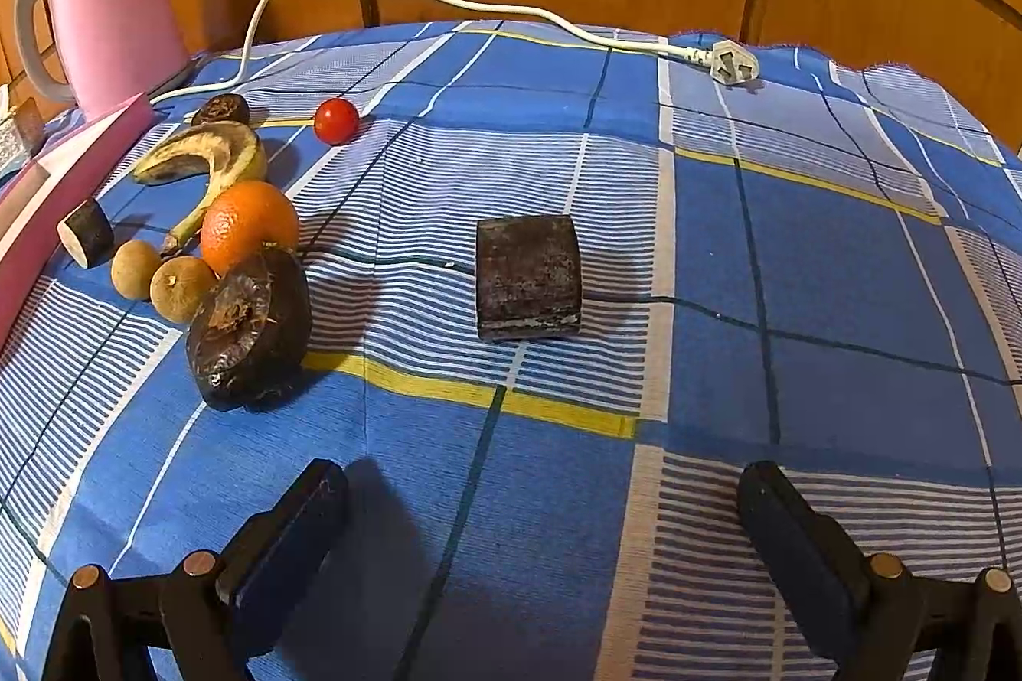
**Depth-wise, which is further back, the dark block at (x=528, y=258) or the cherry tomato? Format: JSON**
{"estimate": "cherry tomato"}

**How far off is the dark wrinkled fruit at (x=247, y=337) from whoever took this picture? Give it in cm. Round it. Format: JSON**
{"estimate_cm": 11}

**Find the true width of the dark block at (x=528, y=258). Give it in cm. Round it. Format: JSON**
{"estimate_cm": 3}

